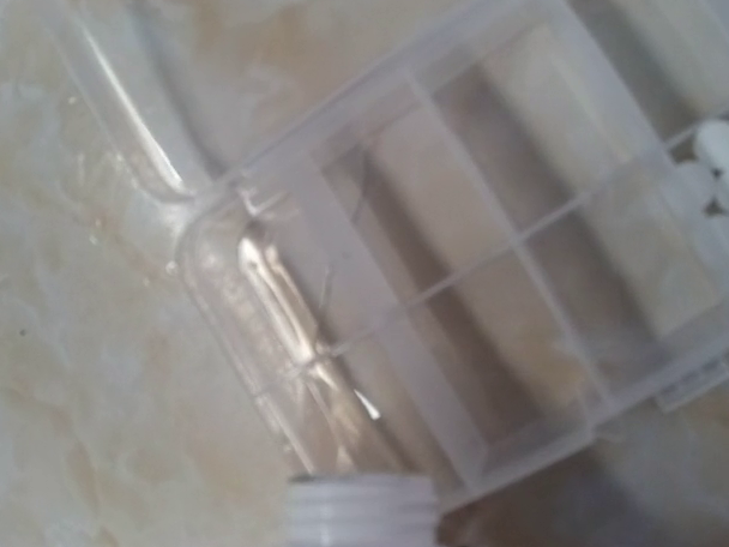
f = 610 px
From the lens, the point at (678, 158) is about 9.7 cm away.
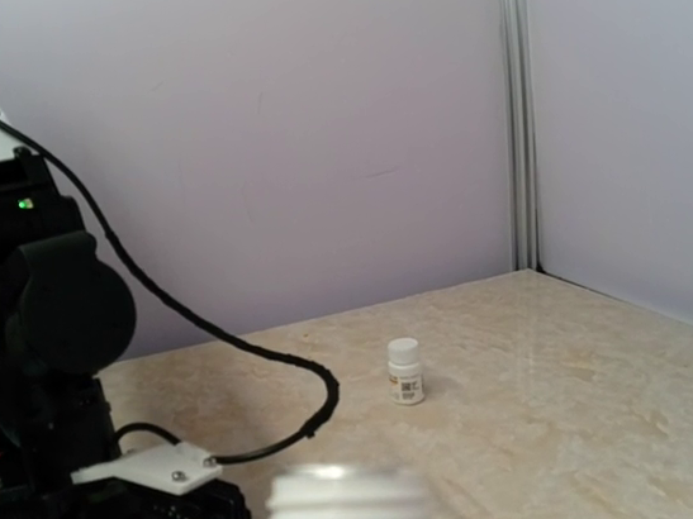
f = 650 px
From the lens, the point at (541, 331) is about 75.7 cm away.
